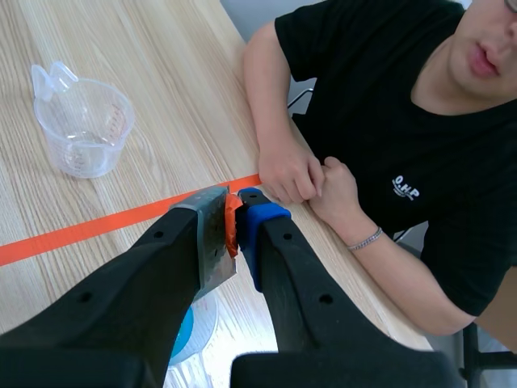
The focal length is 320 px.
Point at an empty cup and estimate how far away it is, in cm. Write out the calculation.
Pixel: (81, 124)
Opposite edges: (52, 164), (90, 79)
Size in pixels = sqrt((90 - 52)^2 + (164 - 79)^2) = 93 px
Actual size: about 11.0 cm
Depth = focal length * actual size / size in pixels = 320 * 11.0 / 93 = 37.8 cm
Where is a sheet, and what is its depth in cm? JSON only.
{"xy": [232, 225], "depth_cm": 12.3}
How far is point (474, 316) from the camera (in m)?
0.510
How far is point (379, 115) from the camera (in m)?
0.546
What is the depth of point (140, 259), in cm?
7.5
